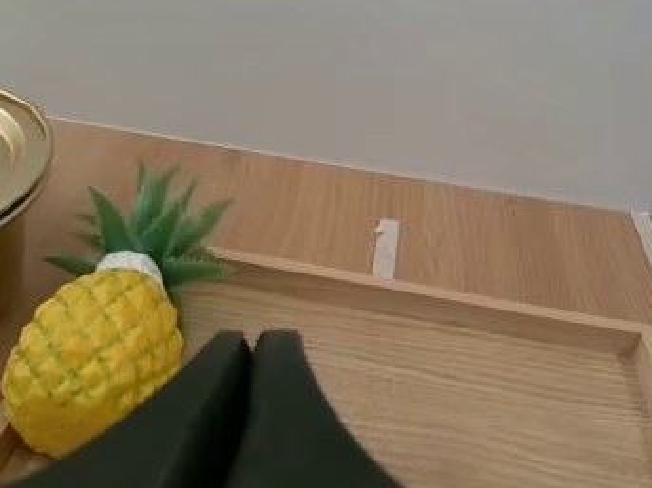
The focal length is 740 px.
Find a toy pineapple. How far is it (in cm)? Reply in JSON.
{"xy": [99, 346], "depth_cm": 24.0}
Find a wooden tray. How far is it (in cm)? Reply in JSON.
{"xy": [535, 422], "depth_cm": 30.7}
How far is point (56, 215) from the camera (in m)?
0.416
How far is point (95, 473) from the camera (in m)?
0.068
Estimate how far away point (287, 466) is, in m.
0.071
